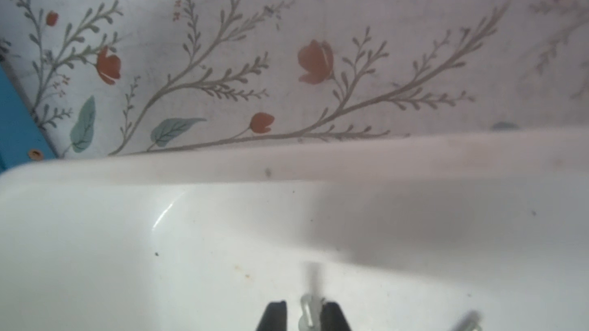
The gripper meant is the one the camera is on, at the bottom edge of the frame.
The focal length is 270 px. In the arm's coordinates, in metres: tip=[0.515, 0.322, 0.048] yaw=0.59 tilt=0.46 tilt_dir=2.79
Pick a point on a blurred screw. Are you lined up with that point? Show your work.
Blurred screw: pixel (308, 321)
Going straight down, the gripper lands at: (319, 284)
Offset right in the image ≈ -0.005 m
Offset up in the image ≈ -0.017 m
Image right, in the arm's axes = (cos(yaw), sin(yaw)) = (cos(0.59), sin(0.59)) = (0.831, 0.556)
Image up, in the arm's axes = (-sin(yaw), cos(yaw)) = (-0.556, 0.831)
Move = offset right × image right + offset up × image up = -0.005 × (0.831, 0.556) + (-0.017) × (-0.556, 0.831) = (0.005, -0.017) m
Target = tip + move = (0.515, 0.322) + (0.005, -0.017) = (0.520, 0.305) m
Distance to move = √(0.005² + (-0.017)²) = 0.018 m
Lined up (within 0.02 m)? 0.018 < 0.02, so yes
